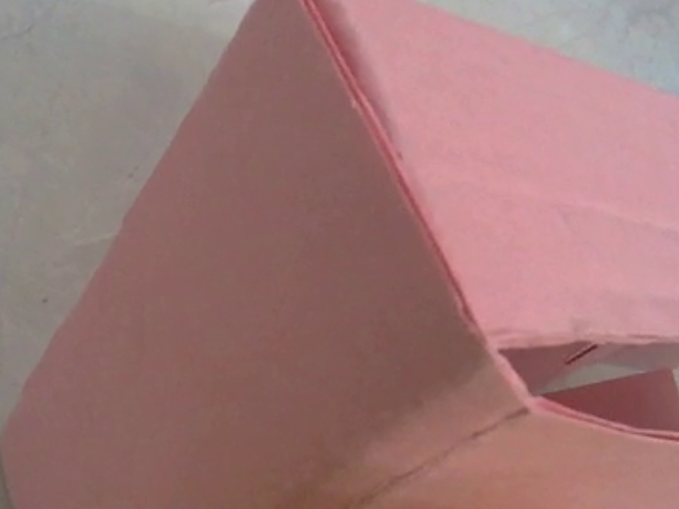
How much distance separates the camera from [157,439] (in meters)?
0.086

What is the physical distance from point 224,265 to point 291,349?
0.044ft

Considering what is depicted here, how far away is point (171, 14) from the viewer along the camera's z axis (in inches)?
7.67

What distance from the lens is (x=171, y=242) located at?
8.4 centimetres

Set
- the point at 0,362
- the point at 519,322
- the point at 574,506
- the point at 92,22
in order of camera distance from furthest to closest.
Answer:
the point at 92,22 > the point at 0,362 > the point at 574,506 > the point at 519,322

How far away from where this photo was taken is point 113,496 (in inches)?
3.71

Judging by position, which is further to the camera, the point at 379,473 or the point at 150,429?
the point at 150,429

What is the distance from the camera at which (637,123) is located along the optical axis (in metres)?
0.095

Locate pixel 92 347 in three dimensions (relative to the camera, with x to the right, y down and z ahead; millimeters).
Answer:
(-34, 13, 100)

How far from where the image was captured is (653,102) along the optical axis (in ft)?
0.338

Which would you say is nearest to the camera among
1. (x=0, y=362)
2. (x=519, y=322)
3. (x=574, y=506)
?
(x=519, y=322)

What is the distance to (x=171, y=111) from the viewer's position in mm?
182

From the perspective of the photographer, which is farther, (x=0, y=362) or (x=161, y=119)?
(x=161, y=119)

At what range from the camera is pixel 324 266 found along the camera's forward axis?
0.065 meters

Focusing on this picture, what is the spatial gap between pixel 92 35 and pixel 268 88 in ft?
0.401

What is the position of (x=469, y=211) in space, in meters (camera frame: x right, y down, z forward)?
(0.010, -0.003, 0.062)

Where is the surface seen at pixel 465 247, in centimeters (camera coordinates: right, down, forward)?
(1.0, 0.0, 5.9)

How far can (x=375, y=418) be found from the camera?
0.060 m

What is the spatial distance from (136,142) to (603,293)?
0.128m

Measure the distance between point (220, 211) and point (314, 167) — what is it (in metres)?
0.015

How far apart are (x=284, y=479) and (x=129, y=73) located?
135 millimetres
